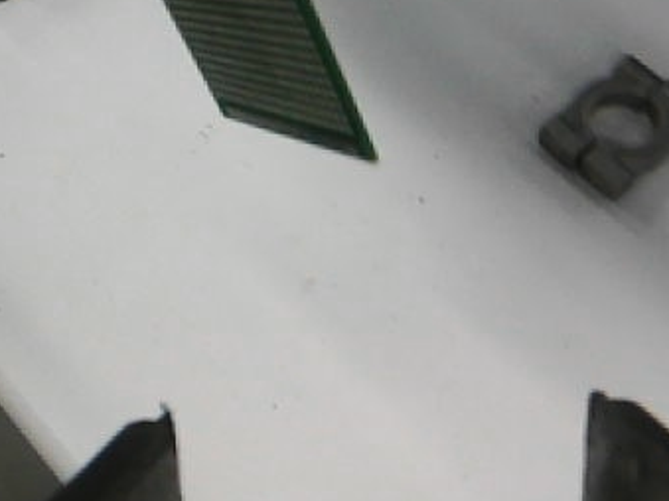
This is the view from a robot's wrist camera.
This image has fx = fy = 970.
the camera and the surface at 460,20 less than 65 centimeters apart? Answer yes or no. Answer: Yes.
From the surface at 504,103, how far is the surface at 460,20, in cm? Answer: Somewhere around 4.5 centimeters.
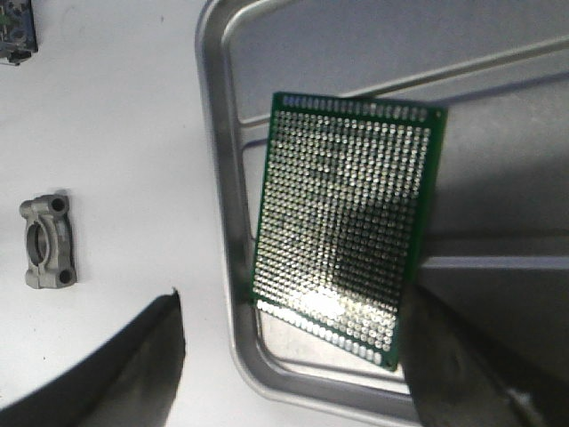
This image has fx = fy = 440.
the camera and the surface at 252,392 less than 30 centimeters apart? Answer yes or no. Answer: Yes.
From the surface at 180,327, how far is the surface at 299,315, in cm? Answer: Somewhere around 5.1 centimeters.
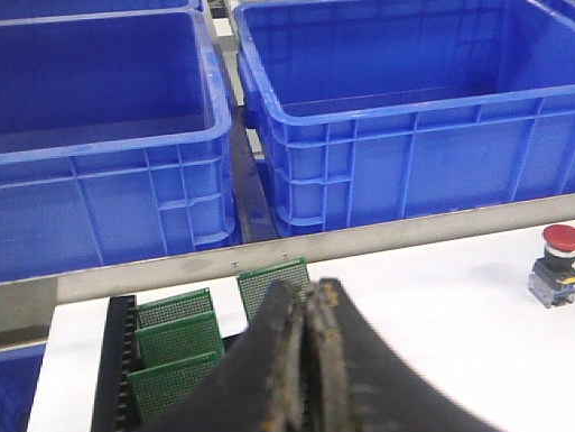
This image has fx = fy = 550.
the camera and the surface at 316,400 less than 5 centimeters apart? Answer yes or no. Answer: No.
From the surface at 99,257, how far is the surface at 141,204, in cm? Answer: Somewhere around 8.1 centimeters.
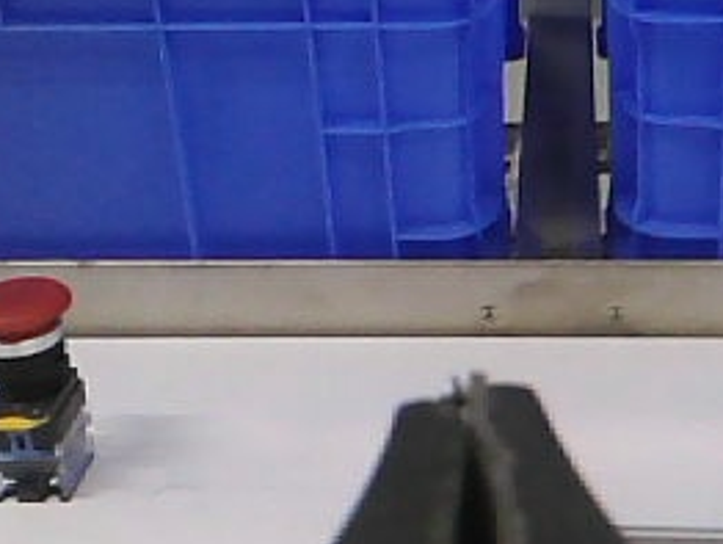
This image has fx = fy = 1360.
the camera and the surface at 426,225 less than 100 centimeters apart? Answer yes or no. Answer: Yes.
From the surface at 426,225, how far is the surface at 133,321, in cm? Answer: Somewhere around 14.4 centimeters.
